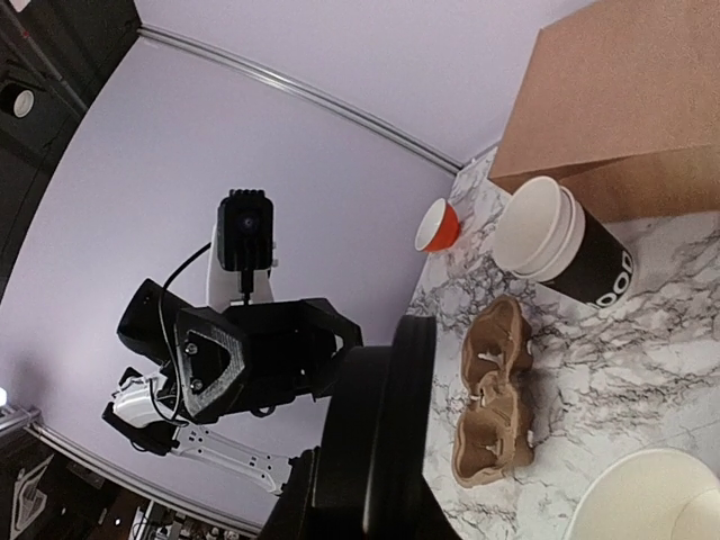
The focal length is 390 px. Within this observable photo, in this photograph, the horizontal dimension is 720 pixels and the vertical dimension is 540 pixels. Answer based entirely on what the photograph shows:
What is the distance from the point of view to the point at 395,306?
0.908 m

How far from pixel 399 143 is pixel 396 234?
0.773 feet

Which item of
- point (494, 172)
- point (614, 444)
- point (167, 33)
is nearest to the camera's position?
point (614, 444)

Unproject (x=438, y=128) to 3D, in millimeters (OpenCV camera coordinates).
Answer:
(204, -322, 853)

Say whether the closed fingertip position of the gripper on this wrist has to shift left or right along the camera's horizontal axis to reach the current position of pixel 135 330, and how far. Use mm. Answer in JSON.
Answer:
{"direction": "left", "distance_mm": 176}

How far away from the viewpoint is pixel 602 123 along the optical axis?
10.80 inches

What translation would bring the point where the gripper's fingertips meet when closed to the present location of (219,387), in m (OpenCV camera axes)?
(-0.069, 0.010, 0.093)

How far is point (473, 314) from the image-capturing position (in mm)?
569

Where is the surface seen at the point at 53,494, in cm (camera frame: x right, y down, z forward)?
(-77.4, 59.2, 68.0)

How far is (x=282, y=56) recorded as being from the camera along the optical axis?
32.06 inches

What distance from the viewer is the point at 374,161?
36.88 inches

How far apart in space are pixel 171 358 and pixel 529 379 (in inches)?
14.12

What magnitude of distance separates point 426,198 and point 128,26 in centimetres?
377.5

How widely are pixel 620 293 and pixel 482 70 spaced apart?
49.7 centimetres

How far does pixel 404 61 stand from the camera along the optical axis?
0.677 m

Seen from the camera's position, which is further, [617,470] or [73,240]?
[73,240]

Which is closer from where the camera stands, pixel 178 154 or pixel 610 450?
pixel 610 450

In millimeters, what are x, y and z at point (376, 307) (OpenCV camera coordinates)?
(59, 94, 898)

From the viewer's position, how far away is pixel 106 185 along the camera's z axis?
786 mm

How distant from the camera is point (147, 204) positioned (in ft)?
2.644

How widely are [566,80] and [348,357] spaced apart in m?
0.413

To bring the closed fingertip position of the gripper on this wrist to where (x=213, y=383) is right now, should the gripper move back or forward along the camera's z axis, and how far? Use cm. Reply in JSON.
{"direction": "forward", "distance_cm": 9.8}

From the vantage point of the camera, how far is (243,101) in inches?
34.64

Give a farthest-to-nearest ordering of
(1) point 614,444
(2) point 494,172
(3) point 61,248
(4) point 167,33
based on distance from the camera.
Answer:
(4) point 167,33
(3) point 61,248
(2) point 494,172
(1) point 614,444

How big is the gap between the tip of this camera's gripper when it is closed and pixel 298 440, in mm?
808

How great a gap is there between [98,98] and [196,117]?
29.1 cm

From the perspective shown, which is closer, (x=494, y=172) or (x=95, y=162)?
(x=494, y=172)
